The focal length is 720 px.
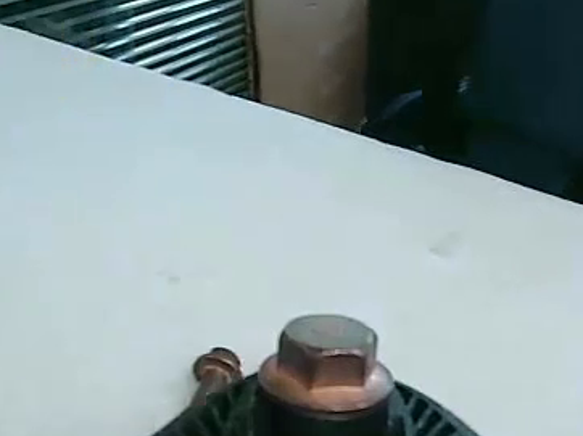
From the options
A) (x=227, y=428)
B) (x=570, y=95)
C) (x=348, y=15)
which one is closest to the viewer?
(x=227, y=428)

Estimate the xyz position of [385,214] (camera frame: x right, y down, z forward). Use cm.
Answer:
(5.2, -0.2, 40.1)

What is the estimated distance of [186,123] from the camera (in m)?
0.478

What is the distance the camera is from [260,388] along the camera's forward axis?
0.119 metres

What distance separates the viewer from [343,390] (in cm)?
11.4

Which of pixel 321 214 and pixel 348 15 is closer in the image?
pixel 321 214

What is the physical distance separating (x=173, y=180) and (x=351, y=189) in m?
0.101

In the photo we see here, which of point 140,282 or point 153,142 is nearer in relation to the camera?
point 140,282

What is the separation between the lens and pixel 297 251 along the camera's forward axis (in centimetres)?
36.7

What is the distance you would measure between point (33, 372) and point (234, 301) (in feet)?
0.291

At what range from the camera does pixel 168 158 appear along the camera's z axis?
43.7 cm

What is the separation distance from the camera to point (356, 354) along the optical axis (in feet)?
0.370

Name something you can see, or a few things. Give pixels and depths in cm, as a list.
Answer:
- copper-coloured bolt (326, 346): 11.3 cm

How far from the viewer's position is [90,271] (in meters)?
0.343

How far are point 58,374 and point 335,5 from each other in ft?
5.133

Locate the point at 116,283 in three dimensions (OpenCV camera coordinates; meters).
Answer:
(-0.079, 0.030, 0.336)

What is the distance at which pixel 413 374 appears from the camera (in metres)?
0.298

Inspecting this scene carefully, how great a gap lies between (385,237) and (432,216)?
3.7cm
